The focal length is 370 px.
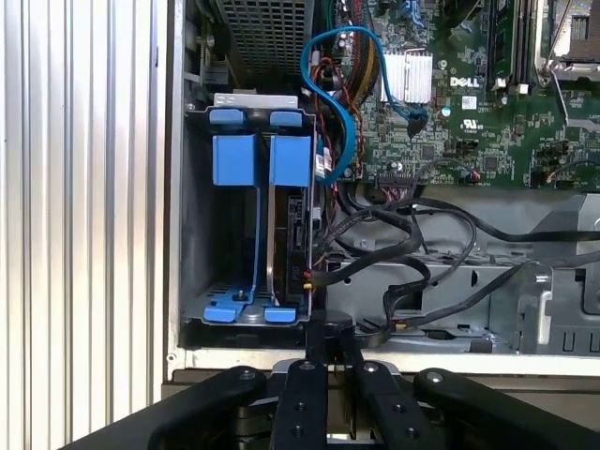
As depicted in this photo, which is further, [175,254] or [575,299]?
[575,299]

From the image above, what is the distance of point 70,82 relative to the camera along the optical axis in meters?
0.342

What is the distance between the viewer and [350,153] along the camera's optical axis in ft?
0.767

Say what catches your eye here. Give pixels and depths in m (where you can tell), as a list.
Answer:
- disk (288, 234): 0.203 m
- blue cable (306, 65)

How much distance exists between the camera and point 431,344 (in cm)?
21.7

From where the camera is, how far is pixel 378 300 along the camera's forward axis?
0.258 metres

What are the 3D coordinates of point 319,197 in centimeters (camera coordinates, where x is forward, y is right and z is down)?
(26.9, 1.4, -2.4)

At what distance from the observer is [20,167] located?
343 millimetres

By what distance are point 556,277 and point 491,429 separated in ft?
0.718

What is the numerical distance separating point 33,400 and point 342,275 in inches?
13.12

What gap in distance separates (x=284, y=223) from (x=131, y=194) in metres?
0.212

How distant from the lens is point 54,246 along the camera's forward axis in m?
0.347

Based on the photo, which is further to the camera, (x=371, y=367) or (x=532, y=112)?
(x=532, y=112)

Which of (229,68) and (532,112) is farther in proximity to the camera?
(532,112)

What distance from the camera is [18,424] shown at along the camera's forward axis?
35.3cm

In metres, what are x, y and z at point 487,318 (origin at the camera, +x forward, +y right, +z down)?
(0.259, 0.132, 0.062)

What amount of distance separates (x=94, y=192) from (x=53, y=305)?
0.373 feet

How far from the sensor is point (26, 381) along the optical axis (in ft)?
1.152
